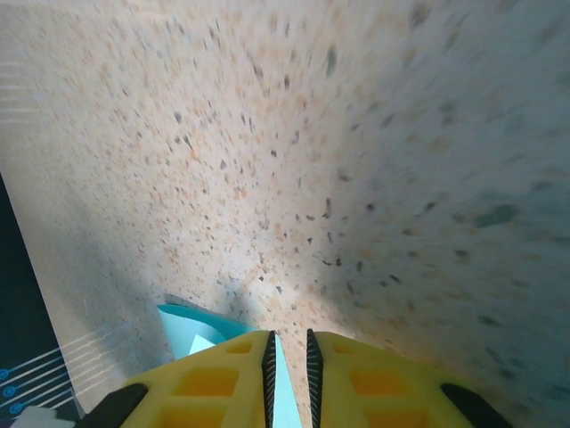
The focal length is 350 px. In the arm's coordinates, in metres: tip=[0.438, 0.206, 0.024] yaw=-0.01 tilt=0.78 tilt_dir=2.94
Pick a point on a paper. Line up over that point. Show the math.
Paper: pixel (194, 330)
Spot straight below the gripper: (324, 323)
Error right in the picture ≈ -0.074 m
Error up in the picture ≈ -0.038 m
Picture right, in the arm's axes = (cos(yaw), sin(yaw)) = (cos(-0.01), sin(-0.01)) = (1.000, -0.010)
Picture up, in the arm's axes = (-sin(yaw), cos(yaw)) = (0.010, 1.000)
Move = error right × picture right + error up × picture up = -0.074 × (1.000, -0.010) + (-0.038) × (0.010, 1.000) = (-0.074, -0.037) m
New position = tip + move = (0.438, 0.206) + (-0.074, -0.037) = (0.364, 0.169) m
Distance to move = √((-0.074)² + (-0.037)²) = 0.083 m
Lined up before the move (within 0.02 m)? 0.083 ≥ 0.02, so no
